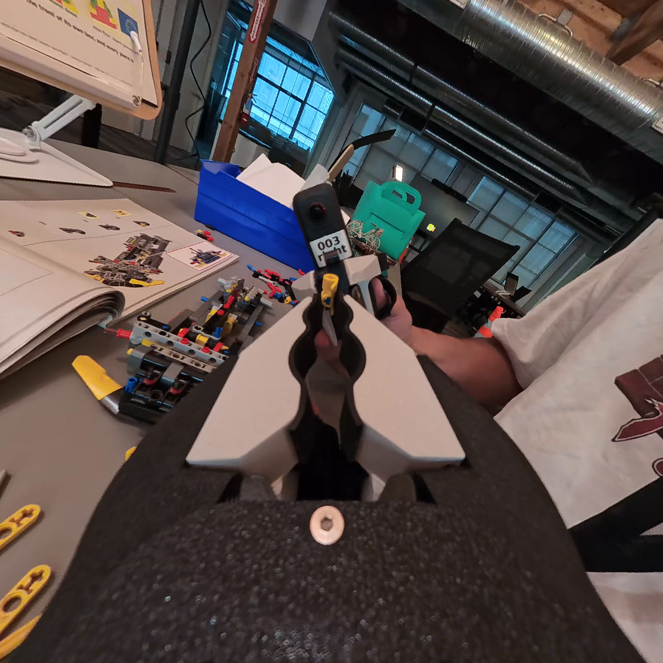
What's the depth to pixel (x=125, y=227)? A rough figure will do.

approx. 37 cm

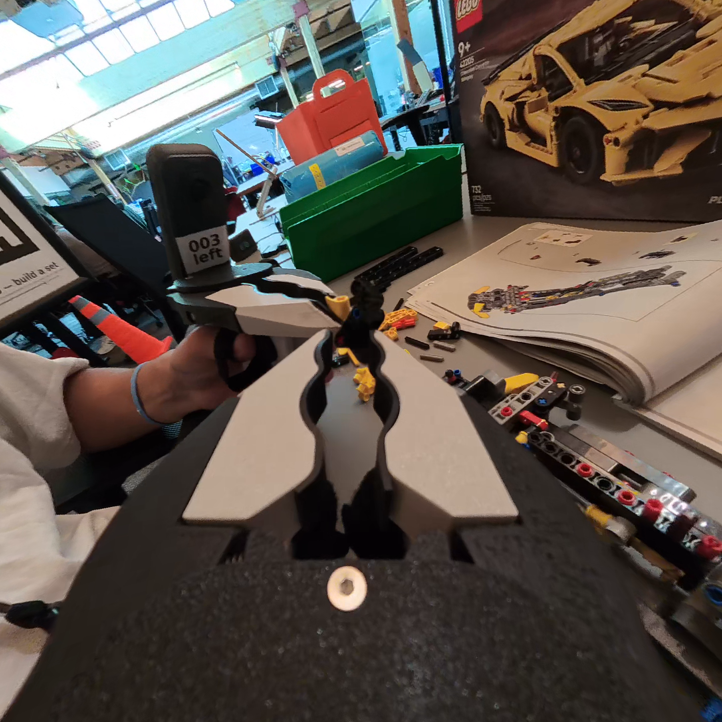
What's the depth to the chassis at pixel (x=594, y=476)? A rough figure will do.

approx. 14 cm

